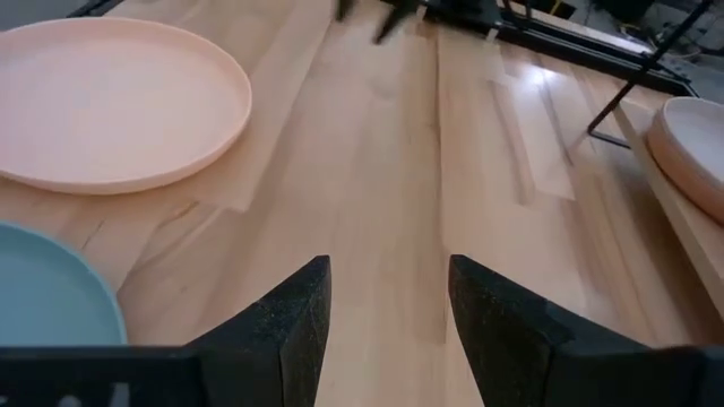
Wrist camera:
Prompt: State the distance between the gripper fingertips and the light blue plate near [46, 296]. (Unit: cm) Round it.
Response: 18 cm away.

